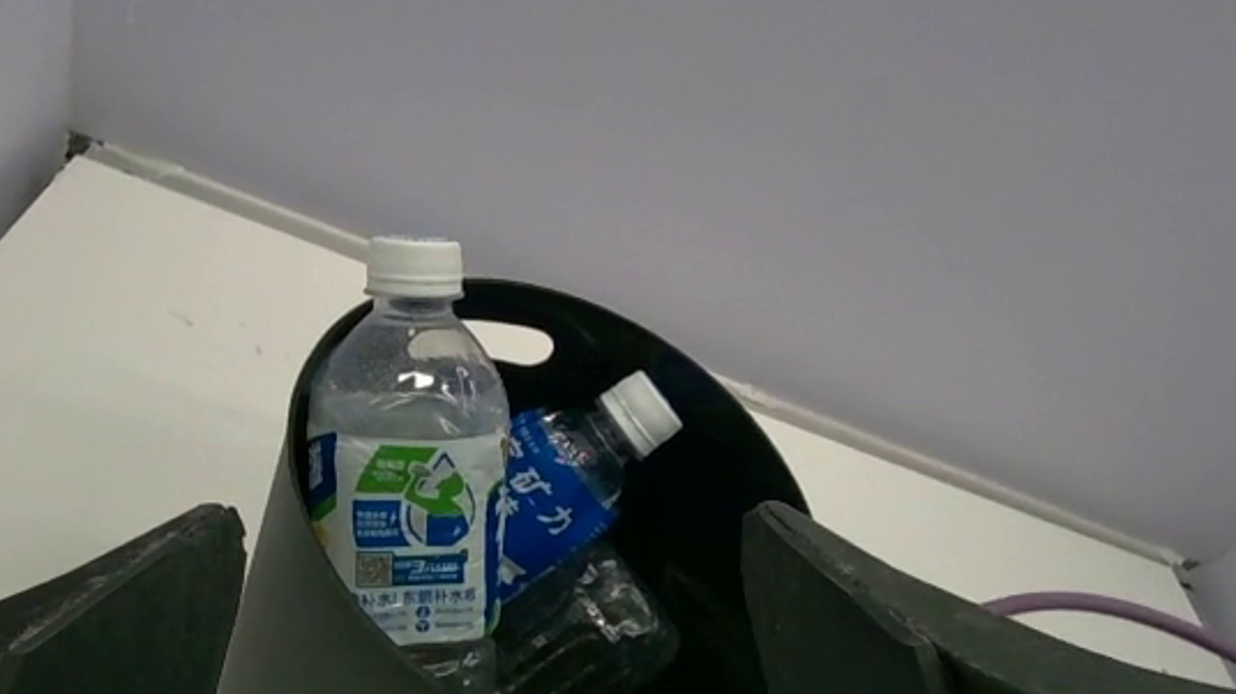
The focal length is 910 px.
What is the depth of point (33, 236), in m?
0.612
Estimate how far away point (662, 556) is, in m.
0.385
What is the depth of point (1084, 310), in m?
0.761
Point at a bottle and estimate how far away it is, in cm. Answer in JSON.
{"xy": [411, 413], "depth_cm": 26.8}
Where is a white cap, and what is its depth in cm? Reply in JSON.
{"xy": [637, 406], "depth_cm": 36.1}
